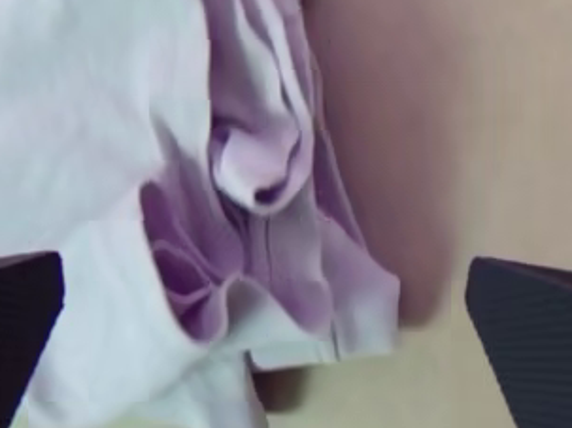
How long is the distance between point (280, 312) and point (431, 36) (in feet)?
0.319

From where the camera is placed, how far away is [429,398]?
0.211 meters

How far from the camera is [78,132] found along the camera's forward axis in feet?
0.708

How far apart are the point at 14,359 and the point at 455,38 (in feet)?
0.524

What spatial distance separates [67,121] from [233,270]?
81mm

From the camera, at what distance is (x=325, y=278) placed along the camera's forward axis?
0.191 metres

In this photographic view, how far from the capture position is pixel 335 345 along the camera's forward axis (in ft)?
0.651

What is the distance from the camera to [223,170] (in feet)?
0.596

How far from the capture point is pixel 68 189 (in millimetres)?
223

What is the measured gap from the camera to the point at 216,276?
19.2cm

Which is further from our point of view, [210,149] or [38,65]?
[38,65]

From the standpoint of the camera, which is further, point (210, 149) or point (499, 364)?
point (210, 149)

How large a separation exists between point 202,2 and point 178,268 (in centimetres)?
7.8

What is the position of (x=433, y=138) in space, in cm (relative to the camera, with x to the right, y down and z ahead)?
(4.7, -2.3, 20.1)

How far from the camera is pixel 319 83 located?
0.215m

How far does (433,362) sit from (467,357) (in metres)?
0.012

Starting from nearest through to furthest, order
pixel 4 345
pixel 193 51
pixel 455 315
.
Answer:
pixel 4 345 → pixel 193 51 → pixel 455 315

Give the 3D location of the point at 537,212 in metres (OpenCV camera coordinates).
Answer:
(0.077, 0.001, 0.189)

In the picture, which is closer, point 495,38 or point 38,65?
point 495,38

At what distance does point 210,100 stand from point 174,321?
65mm

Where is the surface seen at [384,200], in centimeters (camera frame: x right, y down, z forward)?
(3.2, -0.4, 21.1)

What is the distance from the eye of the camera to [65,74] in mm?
210

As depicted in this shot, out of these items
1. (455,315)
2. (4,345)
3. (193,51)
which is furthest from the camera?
(455,315)
